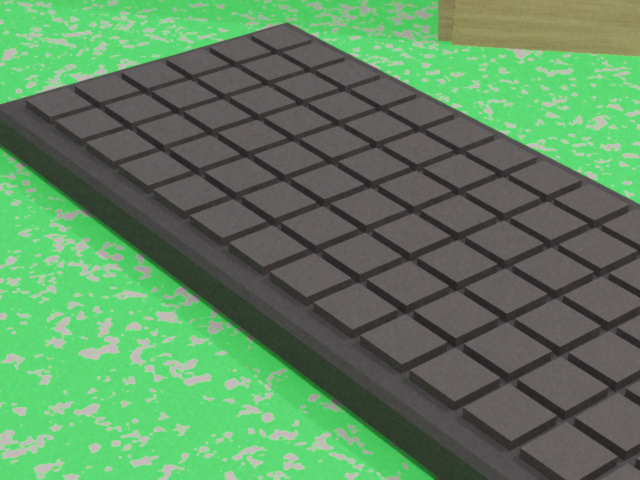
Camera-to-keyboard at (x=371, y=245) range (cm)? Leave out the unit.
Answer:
41.2
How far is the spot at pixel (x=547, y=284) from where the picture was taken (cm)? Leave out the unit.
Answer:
39.8
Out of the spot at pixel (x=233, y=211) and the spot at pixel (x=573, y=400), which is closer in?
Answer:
spot at pixel (x=573, y=400)
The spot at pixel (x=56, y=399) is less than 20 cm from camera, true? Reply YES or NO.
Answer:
NO
